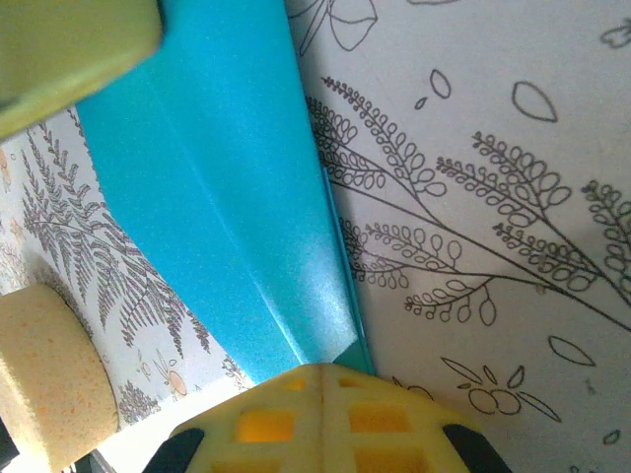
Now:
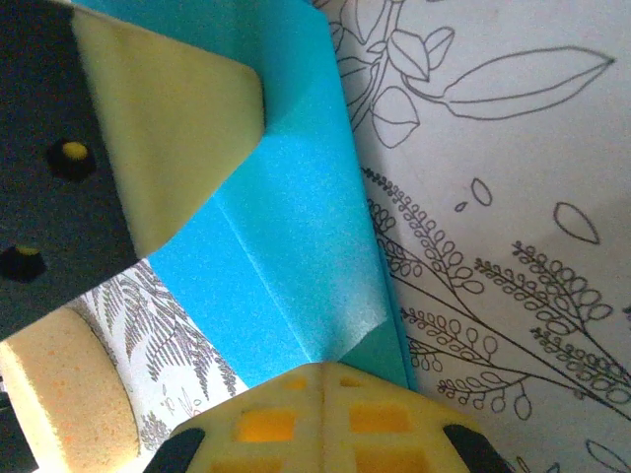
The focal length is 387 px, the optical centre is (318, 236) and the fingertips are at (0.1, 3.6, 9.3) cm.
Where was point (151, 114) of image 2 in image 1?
out of view
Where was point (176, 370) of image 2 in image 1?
[150, 331]
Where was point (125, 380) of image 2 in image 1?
[101, 351]
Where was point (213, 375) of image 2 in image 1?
[186, 330]
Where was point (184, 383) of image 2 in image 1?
[159, 344]
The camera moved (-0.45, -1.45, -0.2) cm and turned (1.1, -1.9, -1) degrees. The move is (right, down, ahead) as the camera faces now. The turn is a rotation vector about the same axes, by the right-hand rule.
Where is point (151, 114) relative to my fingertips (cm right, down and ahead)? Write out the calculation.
In image 1: out of view, so can't triangulate
Depth ≈ 5.5 cm
Right of the camera = (x − centre x) × depth / focal length = (151 − 318) × 5.5 / 387 = -2.4 cm
Down from the camera = (y − centre y) × depth / focal length = (114 − 236) × 5.5 / 387 = -1.7 cm
From the fingertips = (right, down, depth) − fingertips = (-2.4, -1.7, 5.5) − (0.1, 3.6, 9.3) = (-2.5, -5.3, -3.8) cm
Is that point where the fingertips would close? no
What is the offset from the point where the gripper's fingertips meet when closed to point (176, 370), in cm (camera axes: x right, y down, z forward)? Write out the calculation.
In image 1: (150, 331)
Lens distortion: small
With the camera's turn undone = (150, 331) rotated by (-1.1, 1.9, 1) degrees = (163, 335)
Parallax in y = 335 − 370 = -35 px
Pixels from centre = 335 − 236 = 99 px
Depth = (focal length × move down − pixels from centre × move ahead) / parallax = (387 × (-1.45) − 99 × (-0.2)) / (-35) = (-561.15 − (-19.8)) / (-35) = -541.35 / (-35) = 15.5 cm
Right of the camera = (x − centre x) × depth / focal length = (176 − 318) × 15.5 / 387 = -5.7 cm
Down from the camera = (y − centre y) × depth / focal length = (370 − 236) × 15.5 / 387 = 5.4 cm
From the fingertips = (right, down, depth) − fingertips = (-5.7, 5.4, 15.5) − (0.1, 3.6, 9.3) = (-5.8, 1.8, 6.2) cm
Is that point where the fingertips would close? no
